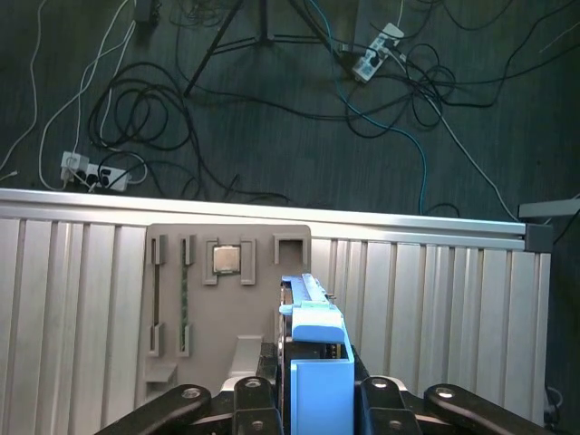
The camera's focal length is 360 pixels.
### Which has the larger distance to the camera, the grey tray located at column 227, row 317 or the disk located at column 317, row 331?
The grey tray.

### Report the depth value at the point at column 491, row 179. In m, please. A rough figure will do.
1.36 m.

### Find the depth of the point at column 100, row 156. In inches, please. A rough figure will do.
51 in.

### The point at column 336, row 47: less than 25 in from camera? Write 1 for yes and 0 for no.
0

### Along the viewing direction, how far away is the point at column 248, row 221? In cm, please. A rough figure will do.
46 cm.

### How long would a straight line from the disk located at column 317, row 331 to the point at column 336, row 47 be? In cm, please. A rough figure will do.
140 cm.

